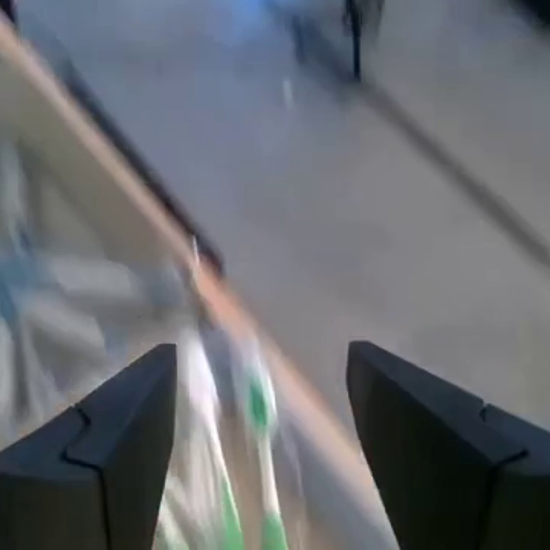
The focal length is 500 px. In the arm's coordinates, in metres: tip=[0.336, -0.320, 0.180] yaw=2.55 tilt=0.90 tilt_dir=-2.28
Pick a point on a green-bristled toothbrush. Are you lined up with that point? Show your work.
Green-bristled toothbrush: at (260, 411)
Spot straight below the gripper: (213, 450)
Gap right in the picture ≈ 0.019 m
Gap up in the picture ≈ 0.015 m
Picture right, in the arm's axes = (cos(yaw), sin(yaw)) = (cos(2.55), sin(2.55)) = (-0.830, 0.558)
Picture up, in the arm's axes = (-sin(yaw), cos(yaw)) = (-0.558, -0.830)
Move = gap right × picture right + gap up × picture up = 0.019 × (-0.830, 0.558) + 0.015 × (-0.558, -0.830) = (-0.024, -0.002) m
New position = tip + move = (0.336, -0.320) + (-0.024, -0.002) = (0.312, -0.322) m
Length of the move = √((-0.024)² + (-0.002)²) = 0.024 m
Lined up (within 0.02 m)? 0.024 ≥ 0.02, so no
